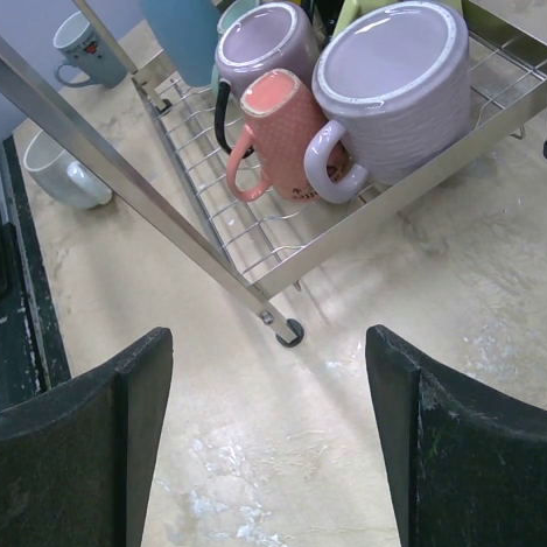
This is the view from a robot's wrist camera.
Along the gripper's pointing direction, how far is the fingertip plane from the lavender mug @ column 272, row 37 in centimetres?
29.6 cm
Determine the left-right offset of the lavender mug @ column 272, row 37 from the fingertips. In centimetres, please.
Right 0.2 cm
